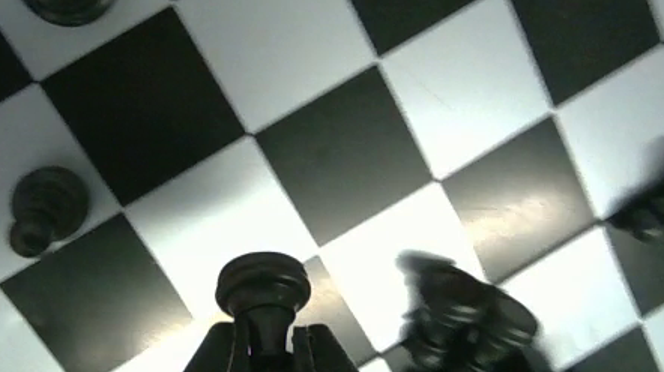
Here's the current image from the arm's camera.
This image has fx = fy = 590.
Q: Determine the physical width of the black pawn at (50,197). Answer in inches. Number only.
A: 0.6
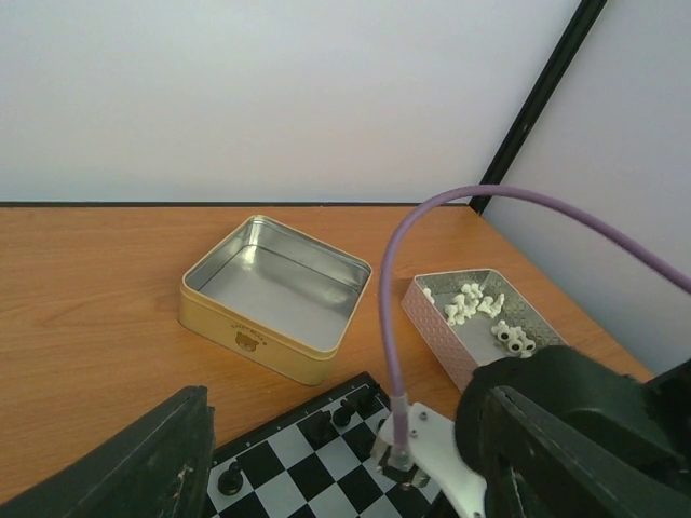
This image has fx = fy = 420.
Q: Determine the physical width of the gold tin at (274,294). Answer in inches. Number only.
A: 7.7
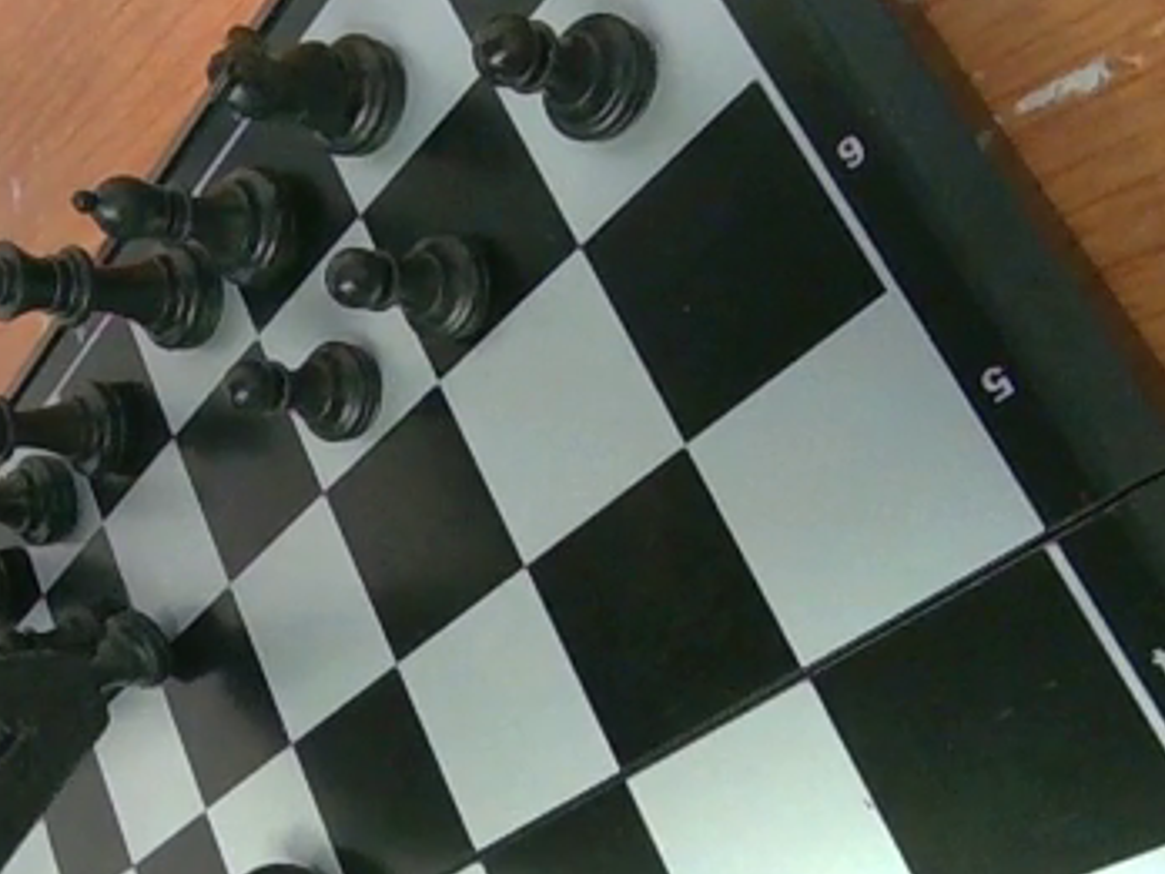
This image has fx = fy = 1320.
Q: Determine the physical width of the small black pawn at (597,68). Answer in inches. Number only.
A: 0.5
